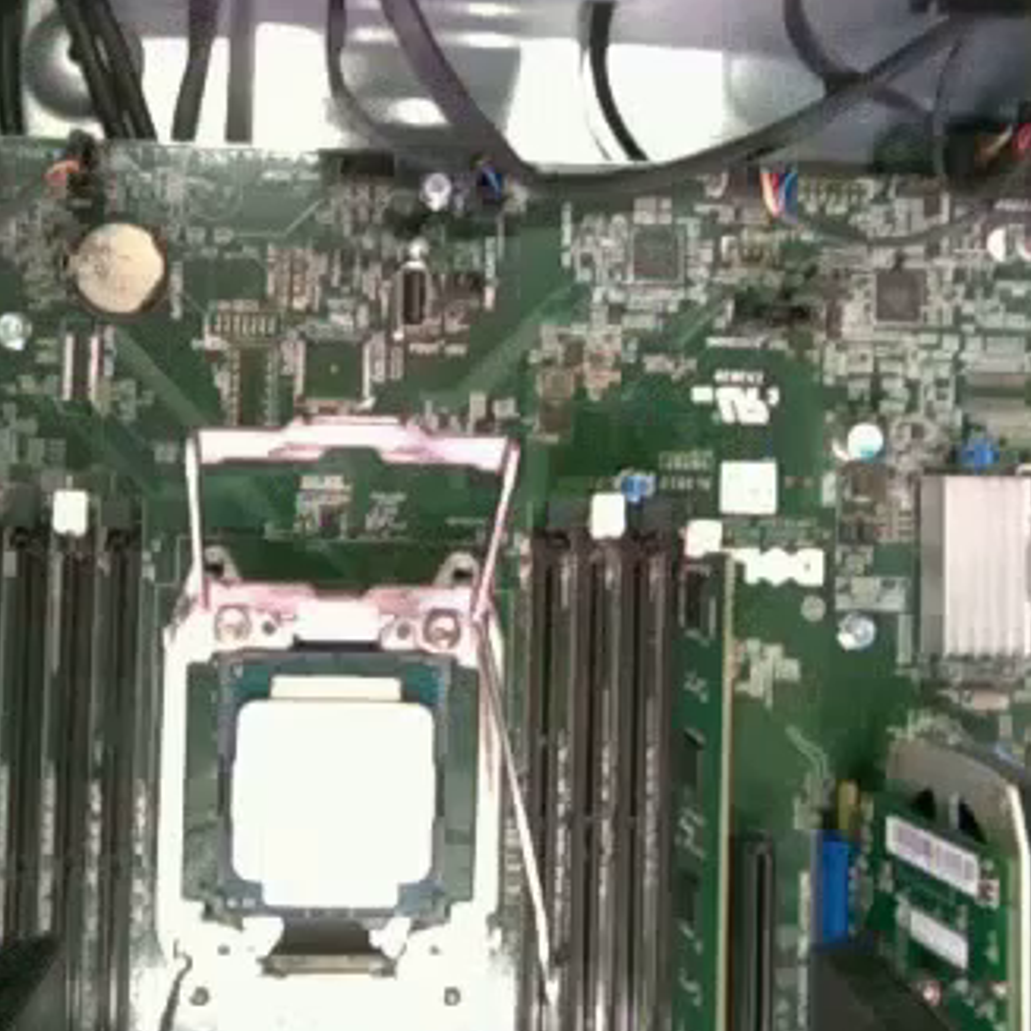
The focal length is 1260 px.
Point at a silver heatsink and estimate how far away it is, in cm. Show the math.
Position in the image: (1019, 565)
Endpoints: (1023, 477), (1023, 660)
Apparent span = 660 - 477 = 183 px
Real span ≈ 4.2 cm
Depth = focal length · real span / apparent span = 1260 · 4.2 / 183 = 28.9 cm
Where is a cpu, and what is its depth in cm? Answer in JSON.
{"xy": [329, 799], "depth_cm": 26.5}
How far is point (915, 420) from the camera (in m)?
0.288
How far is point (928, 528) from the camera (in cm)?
28.5
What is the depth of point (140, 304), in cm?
27.6
